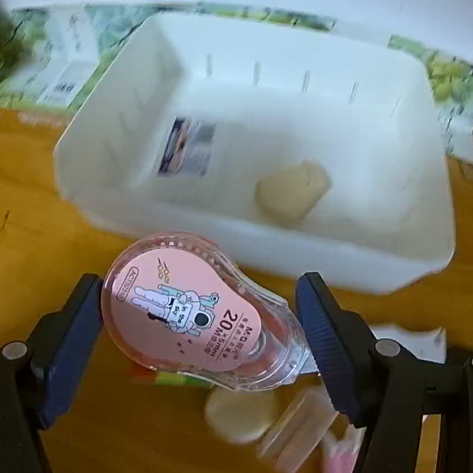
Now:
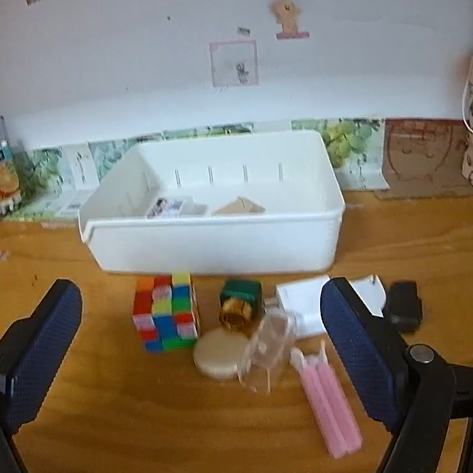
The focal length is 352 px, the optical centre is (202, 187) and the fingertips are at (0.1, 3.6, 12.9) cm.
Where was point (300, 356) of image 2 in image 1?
[331, 442]
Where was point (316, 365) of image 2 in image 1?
[344, 453]
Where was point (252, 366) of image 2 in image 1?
[277, 442]
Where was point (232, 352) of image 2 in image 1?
[255, 416]
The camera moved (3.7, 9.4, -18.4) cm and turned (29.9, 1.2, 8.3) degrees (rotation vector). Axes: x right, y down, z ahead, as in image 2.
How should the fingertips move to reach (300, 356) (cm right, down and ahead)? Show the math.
Same point in image 1: (331, 442)
Lens distortion: too large to triangulate
Depth ~ 26.1 cm
Right of the camera ~ 8.2 cm
Down from the camera ~ 14.1 cm
Offset = (right, down, depth) - fingertips = (8.2, 14.1, 26.1) - (0.1, 3.6, 12.9) = (8.1, 10.5, 13.2) cm
Between the fingers? no
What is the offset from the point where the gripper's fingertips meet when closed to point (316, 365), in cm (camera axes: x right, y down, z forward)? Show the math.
Same point in image 1: (344, 453)
Lens distortion: too large to triangulate
Depth ~ 25.4 cm
Right of the camera ~ 9.5 cm
Down from the camera ~ 14.8 cm
Offset = (right, down, depth) - fingertips = (9.5, 14.8, 25.4) - (0.1, 3.6, 12.9) = (9.4, 11.2, 12.5) cm
Between the fingers? no
